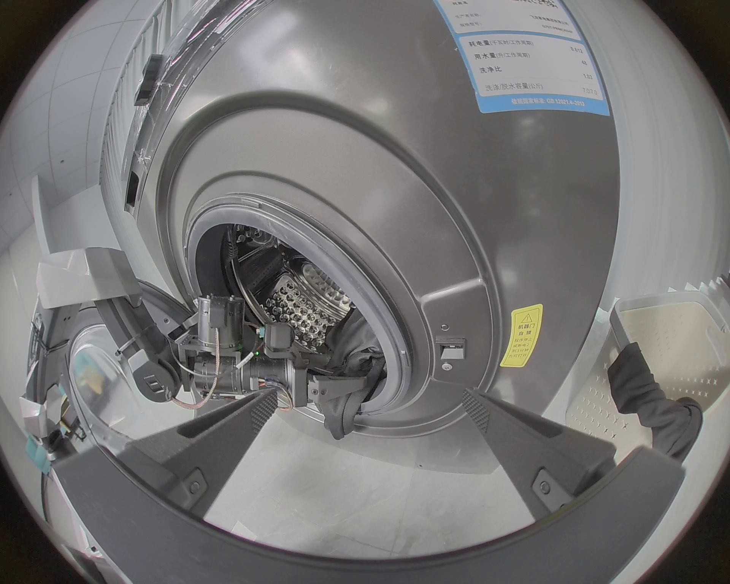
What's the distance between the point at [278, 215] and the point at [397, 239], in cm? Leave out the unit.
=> 8.2
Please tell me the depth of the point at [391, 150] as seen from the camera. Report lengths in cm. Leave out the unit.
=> 7.8
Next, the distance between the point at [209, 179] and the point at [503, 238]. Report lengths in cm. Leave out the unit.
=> 21.7
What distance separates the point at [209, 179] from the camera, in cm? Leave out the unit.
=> 12.7
